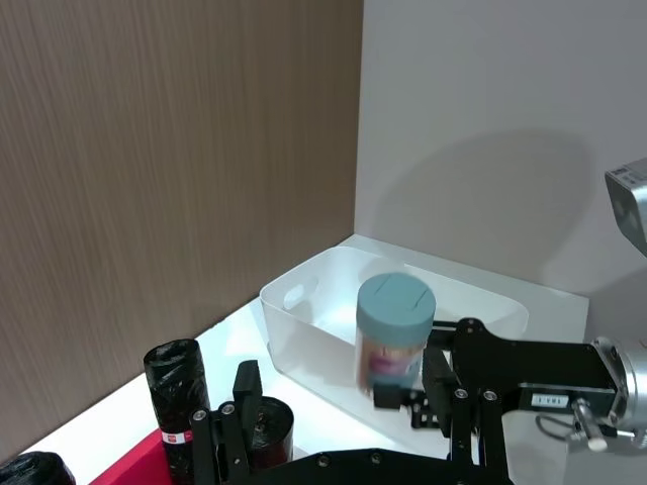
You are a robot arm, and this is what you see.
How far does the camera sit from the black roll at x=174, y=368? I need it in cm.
32.7
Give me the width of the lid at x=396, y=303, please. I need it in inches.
1.9
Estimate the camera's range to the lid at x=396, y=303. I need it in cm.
24.9
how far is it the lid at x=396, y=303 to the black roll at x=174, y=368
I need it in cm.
19.8
